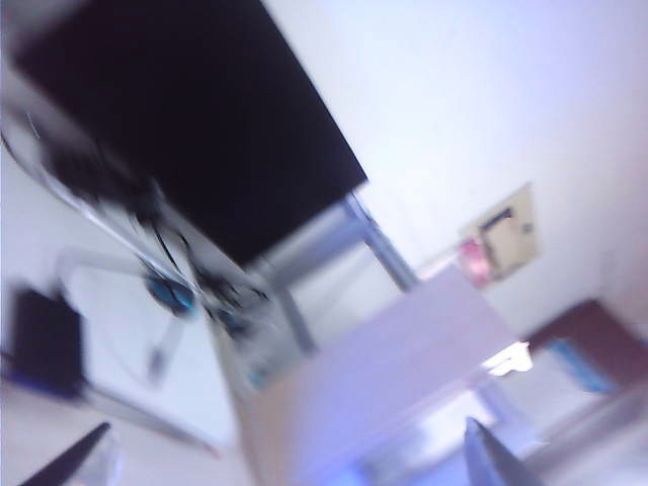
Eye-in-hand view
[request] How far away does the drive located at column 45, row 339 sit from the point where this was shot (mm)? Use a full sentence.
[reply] The distance from the camera to the drive located at column 45, row 339 is 435mm.
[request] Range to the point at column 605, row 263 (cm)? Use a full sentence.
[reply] The point at column 605, row 263 appears at a camera distance of 187.9cm.
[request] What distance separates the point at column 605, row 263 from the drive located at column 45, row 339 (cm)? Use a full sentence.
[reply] The Euclidean distance from the point at column 605, row 263 to the drive located at column 45, row 339 measures 199.8cm.
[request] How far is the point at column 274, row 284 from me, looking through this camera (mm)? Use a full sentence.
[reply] The distance between the lens and the point at column 274, row 284 is 1171mm.
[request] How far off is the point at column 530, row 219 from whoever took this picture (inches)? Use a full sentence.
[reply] From where the picture was taken, the point at column 530, row 219 is about 58.9in away.
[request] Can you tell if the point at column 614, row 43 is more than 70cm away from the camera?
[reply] yes
